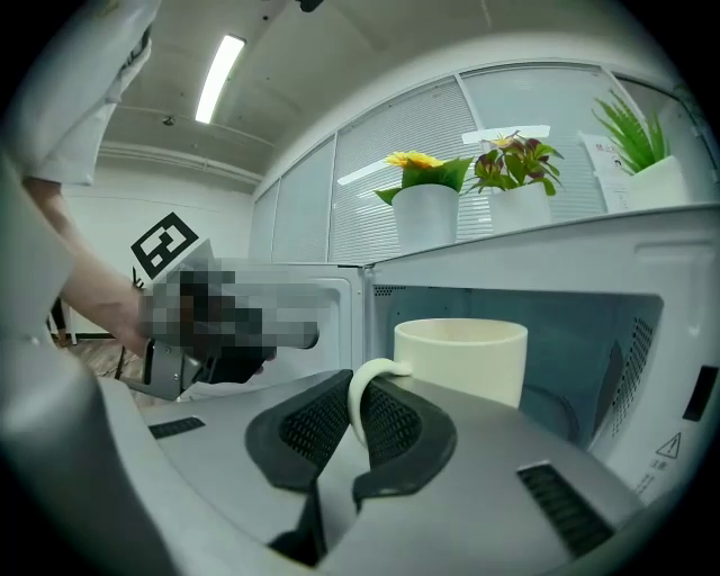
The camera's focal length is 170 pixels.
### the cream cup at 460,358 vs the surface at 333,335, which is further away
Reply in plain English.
That would be the surface at 333,335.

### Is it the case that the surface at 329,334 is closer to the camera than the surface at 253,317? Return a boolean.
false

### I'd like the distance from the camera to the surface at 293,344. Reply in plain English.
Approximately 12.3 cm.

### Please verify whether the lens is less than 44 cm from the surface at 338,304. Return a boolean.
true

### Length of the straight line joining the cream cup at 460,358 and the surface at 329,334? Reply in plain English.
Around 21.6 cm, point to point.

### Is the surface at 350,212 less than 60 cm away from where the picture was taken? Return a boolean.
false

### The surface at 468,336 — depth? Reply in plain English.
Somewhere near 12.1 cm.

